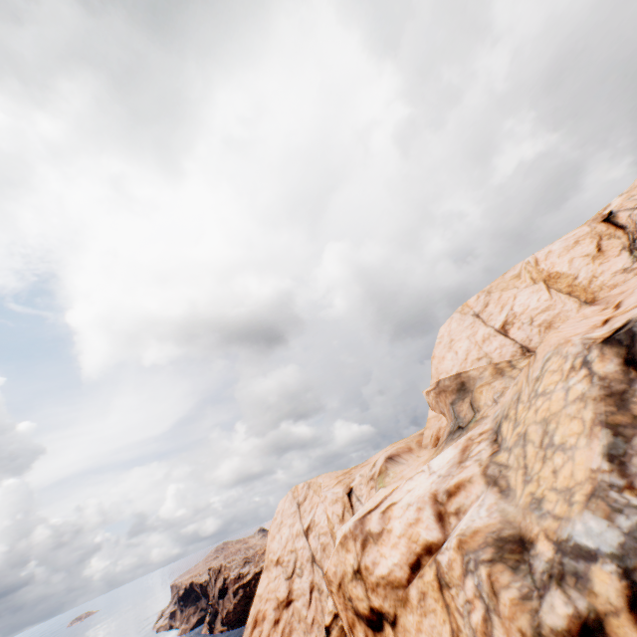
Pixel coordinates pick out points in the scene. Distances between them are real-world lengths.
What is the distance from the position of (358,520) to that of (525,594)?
8.36 metres

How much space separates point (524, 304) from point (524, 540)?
2751 centimetres

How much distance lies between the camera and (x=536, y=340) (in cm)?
2986

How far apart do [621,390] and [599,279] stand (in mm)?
20124

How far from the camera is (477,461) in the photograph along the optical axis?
14.2 metres

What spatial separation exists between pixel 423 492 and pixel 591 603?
733 centimetres

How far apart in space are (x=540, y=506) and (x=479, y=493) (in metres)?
3.05

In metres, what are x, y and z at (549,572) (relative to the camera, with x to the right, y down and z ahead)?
(6.61, 7.27, 9.10)

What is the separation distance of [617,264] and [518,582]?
959 inches

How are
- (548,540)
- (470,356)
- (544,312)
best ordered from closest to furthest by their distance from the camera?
(548,540), (544,312), (470,356)

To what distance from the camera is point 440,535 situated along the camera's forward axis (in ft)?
44.6

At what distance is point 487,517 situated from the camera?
1172 centimetres

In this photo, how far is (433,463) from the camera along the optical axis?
16328mm

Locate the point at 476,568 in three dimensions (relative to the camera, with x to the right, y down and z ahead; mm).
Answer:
(5340, 8473, 10781)

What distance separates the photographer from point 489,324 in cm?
3544

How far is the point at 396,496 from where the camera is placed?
16000mm

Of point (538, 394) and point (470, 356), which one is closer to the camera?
point (538, 394)

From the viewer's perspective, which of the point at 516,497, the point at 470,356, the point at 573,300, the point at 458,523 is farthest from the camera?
the point at 470,356

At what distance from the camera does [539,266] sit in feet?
98.0

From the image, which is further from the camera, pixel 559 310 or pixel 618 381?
pixel 559 310

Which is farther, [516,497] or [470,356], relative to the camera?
[470,356]

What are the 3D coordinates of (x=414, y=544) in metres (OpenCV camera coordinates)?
(4.28, 10.09, 14.19)

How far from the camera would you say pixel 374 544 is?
50.6 feet
